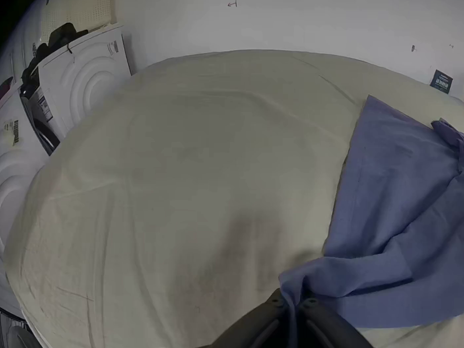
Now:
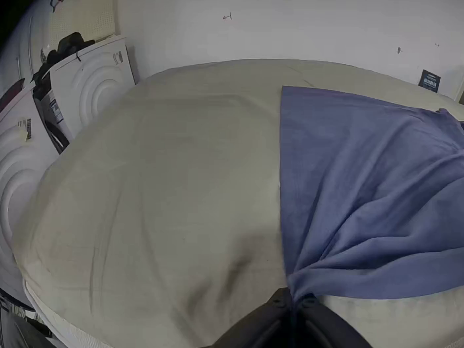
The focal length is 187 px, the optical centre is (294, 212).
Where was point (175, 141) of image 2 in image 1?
[173, 152]
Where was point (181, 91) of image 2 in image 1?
[180, 84]
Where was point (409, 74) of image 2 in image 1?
[422, 73]
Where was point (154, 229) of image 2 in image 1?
[156, 283]
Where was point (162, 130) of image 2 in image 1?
[157, 135]
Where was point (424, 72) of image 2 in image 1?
[437, 72]
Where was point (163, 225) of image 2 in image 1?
[167, 279]
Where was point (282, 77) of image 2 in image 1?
[296, 72]
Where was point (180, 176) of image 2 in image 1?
[182, 206]
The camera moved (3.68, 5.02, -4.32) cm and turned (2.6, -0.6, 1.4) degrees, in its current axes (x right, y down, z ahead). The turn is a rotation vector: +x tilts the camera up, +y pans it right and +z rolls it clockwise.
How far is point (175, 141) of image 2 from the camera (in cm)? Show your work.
Match in image 1: (173, 152)
Lens distortion: too large to triangulate
Estimated depth ≈ 25.0 cm
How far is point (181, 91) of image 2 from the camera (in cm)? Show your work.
Match in image 1: (180, 84)
Lens distortion: too large to triangulate
Estimated depth ≈ 40.5 cm
